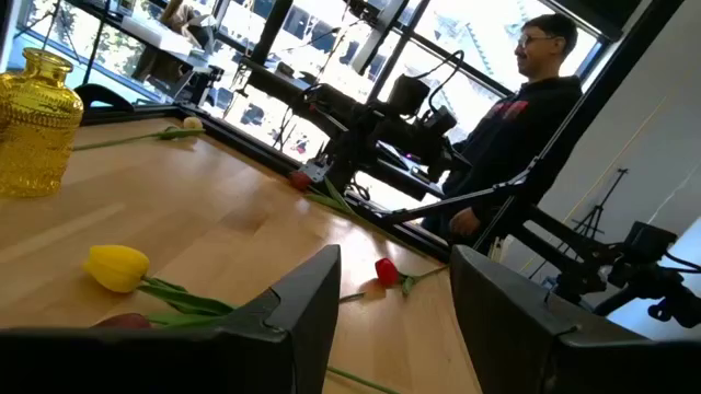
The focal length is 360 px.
Prompt: How much distance lies between the surface at <391, 234> and the surface at <491, 227>, point to point? Use m. Digits only.
Response: 0.216

Prompt: Measure the straight-line distance from the surface at <629, 166> to the surface at <405, 84>. Use m. Digits only.
Response: 3.446

Prompt: Looking at this photo, what's the depth of the surface at <405, 84>? Use m. Digits only.
Response: 0.672

Prompt: Give me the depth of the surface at <491, 227>. Use m. Digits only.
Response: 0.764

Prompt: Depth to the surface at <439, 136>, please. Use m. Digits only.
Response: 0.687

